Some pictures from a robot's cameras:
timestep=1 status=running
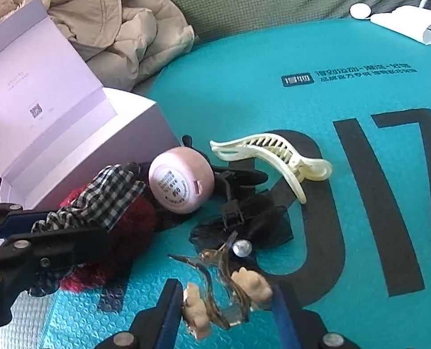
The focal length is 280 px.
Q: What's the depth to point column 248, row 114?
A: Its depth is about 0.302 m.
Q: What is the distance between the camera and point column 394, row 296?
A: Somewhere near 0.119 m.
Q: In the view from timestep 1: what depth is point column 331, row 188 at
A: Roughly 0.192 m.
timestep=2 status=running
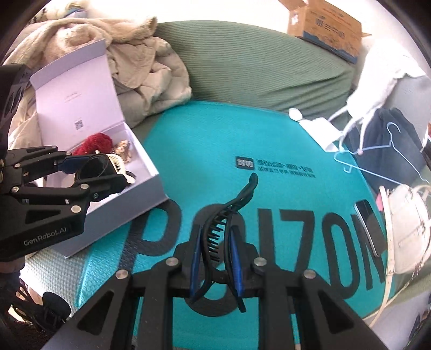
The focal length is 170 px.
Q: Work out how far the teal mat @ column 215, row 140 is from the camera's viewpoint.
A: Depth: 0.384 m.
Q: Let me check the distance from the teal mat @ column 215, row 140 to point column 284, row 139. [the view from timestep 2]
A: Close to 0.193 m.
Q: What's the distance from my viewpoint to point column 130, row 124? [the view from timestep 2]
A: Its depth is about 0.406 m.
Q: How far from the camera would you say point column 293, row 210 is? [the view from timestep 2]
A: The camera is 0.268 m from point column 293, row 210.
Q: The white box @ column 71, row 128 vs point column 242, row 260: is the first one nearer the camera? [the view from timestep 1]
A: no
